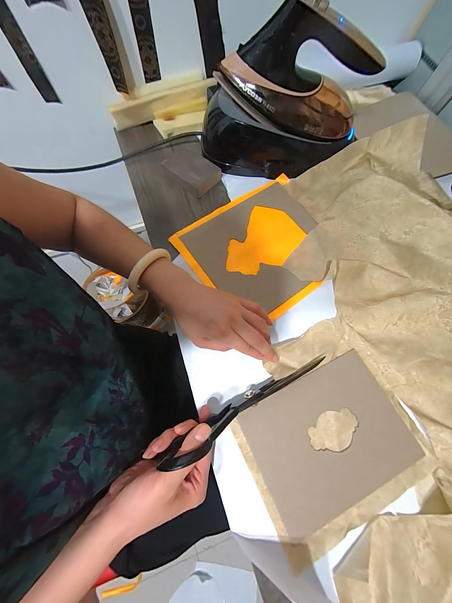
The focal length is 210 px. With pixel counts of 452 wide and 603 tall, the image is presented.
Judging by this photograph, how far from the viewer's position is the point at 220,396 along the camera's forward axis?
299 mm

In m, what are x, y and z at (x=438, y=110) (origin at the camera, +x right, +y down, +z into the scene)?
(0.514, -0.462, 0.514)

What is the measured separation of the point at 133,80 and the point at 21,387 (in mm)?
548

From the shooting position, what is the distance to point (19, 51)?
34.7cm

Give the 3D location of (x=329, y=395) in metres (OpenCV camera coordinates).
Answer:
(0.147, 0.133, 0.300)

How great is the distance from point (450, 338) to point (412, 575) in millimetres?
279

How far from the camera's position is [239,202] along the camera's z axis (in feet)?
1.35

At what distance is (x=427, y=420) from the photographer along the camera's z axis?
0.28m

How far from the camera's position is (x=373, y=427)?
284 mm

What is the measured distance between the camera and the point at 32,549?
0.14 m

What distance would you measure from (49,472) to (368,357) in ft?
1.27

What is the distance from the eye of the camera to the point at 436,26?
0.52 m

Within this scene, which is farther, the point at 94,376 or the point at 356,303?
the point at 356,303

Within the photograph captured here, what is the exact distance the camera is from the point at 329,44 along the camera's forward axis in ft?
1.01

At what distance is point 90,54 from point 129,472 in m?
0.64

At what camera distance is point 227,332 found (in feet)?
0.85

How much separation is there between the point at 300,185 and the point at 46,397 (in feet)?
1.62

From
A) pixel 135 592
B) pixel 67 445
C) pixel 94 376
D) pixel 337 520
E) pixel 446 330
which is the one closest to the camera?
pixel 67 445

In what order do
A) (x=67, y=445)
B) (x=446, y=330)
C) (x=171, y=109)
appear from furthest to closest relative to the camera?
(x=171, y=109), (x=446, y=330), (x=67, y=445)

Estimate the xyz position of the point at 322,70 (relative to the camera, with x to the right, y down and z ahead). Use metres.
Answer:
(0.160, -0.382, 0.351)

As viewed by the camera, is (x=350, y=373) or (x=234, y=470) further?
(x=350, y=373)

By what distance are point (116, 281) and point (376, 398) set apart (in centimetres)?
92.3

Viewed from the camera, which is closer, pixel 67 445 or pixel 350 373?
pixel 67 445
